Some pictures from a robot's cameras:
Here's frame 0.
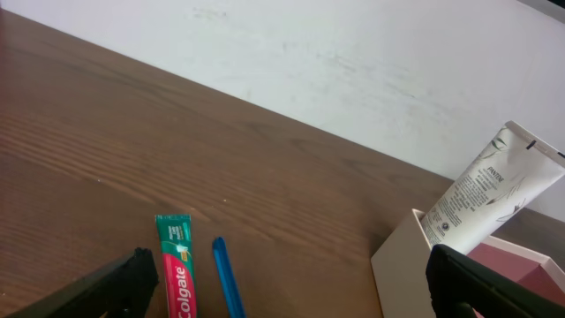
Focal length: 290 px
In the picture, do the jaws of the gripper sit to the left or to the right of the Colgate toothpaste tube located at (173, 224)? right
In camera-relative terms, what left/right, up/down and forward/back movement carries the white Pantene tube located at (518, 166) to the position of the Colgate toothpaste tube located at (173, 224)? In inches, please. left by 12.1 inches; down by 2.3 inches; forward by 1.7 inches
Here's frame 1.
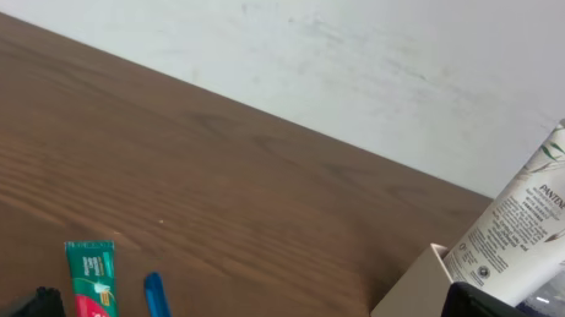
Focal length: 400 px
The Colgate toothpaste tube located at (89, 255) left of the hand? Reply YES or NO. YES
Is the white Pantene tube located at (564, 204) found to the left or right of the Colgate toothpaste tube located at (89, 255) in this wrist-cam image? right
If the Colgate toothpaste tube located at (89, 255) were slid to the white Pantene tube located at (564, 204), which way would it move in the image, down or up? up
